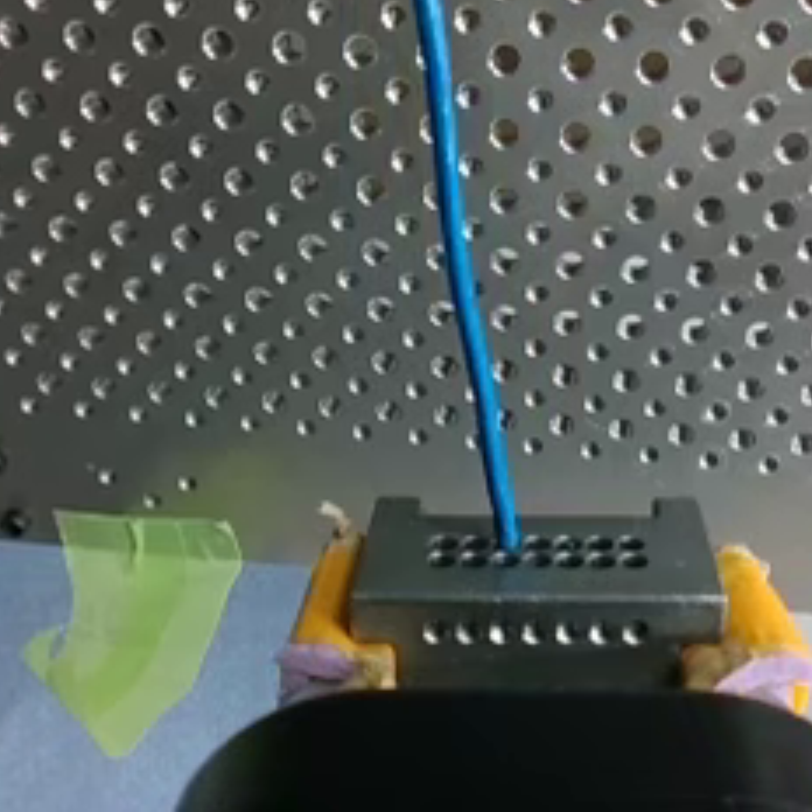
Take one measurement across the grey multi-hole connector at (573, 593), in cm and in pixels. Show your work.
Physical size ≈ 4.2 cm
Opposite edges: (355, 593), (722, 593)
Apparent size = 722 - 355 = 367 px
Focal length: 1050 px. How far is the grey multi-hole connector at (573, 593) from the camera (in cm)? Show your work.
Depth = focal length · physical size / apparent size = 1050 · 4.2 / 367 = 12.0 cm
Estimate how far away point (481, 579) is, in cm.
12.2
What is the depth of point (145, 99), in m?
0.30
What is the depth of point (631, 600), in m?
0.12
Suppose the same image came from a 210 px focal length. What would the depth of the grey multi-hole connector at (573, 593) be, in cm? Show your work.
Depth = focal length · physical size / apparent size = 210 · 4.2 / 367 = 2.4 cm
